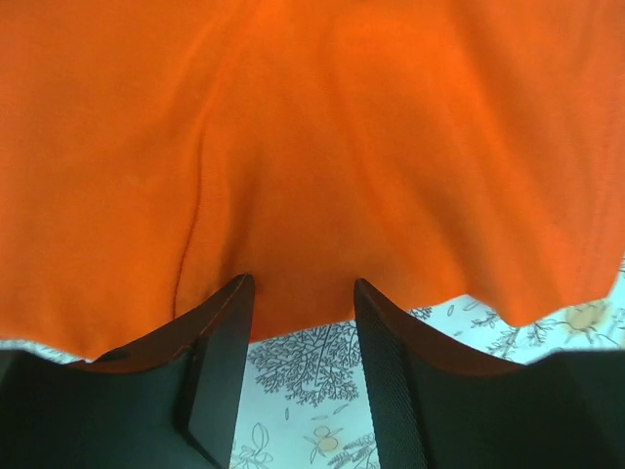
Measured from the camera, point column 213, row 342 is nine centimetres away.
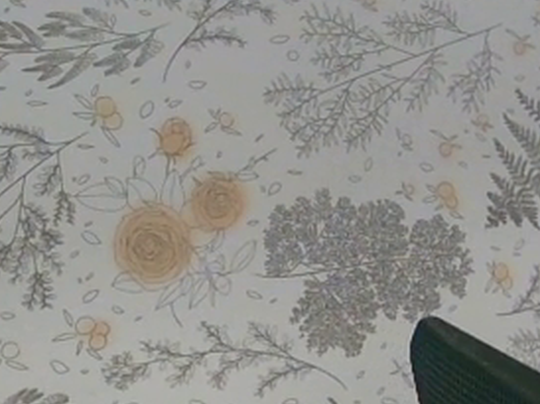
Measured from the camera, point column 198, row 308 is thirty-eight centimetres away.
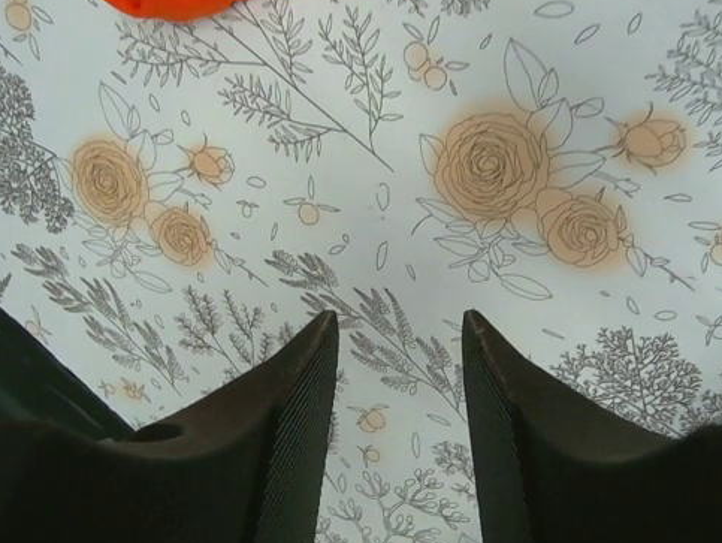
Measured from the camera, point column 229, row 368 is twenty-nine centimetres away.
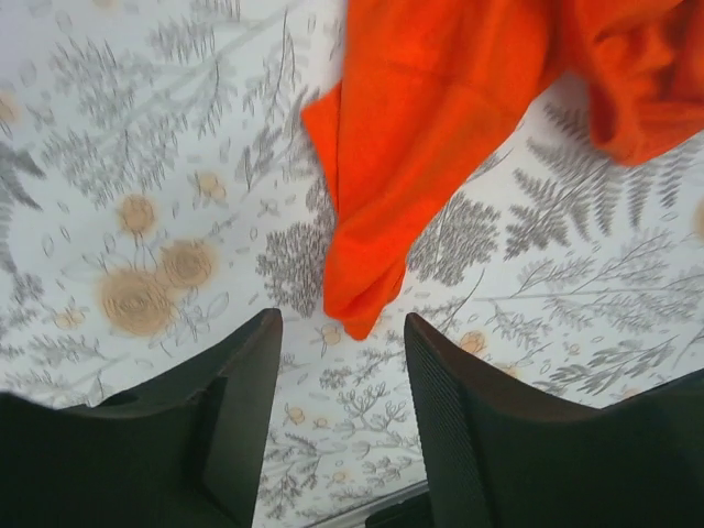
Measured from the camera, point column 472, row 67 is nineteen centimetres away.
